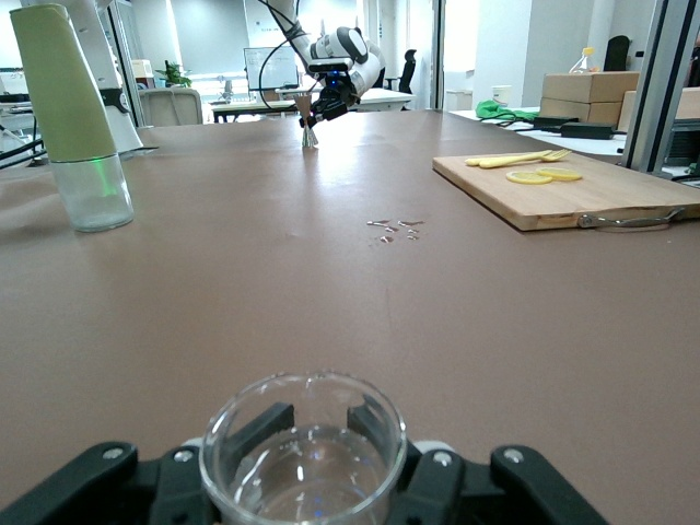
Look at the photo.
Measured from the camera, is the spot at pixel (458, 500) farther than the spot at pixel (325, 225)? no
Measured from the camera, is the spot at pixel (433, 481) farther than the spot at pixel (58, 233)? no
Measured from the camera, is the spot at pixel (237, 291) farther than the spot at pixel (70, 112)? no
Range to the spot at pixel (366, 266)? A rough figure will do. ~374 millimeters
